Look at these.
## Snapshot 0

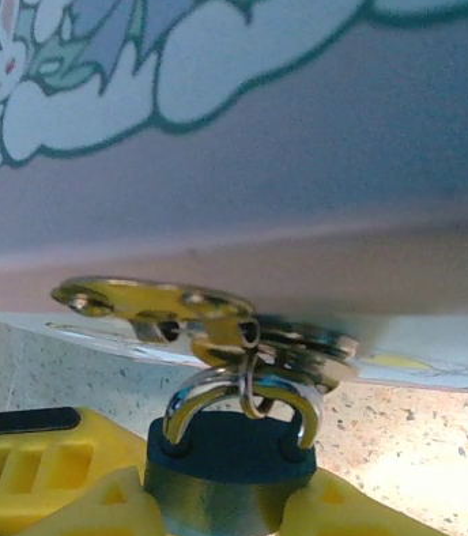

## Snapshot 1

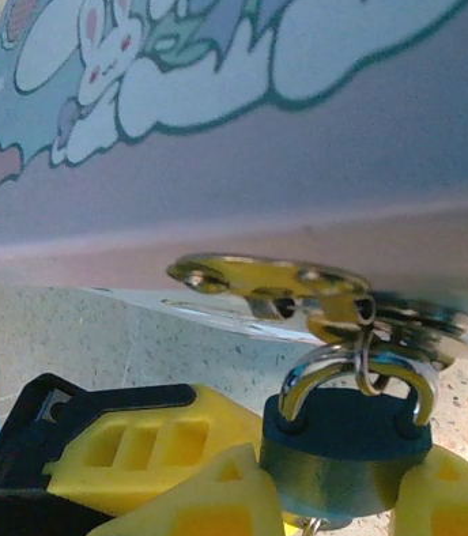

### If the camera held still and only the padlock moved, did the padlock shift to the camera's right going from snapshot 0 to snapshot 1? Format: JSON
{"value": "yes"}

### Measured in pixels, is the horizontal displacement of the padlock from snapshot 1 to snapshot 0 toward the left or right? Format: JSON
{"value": "left"}

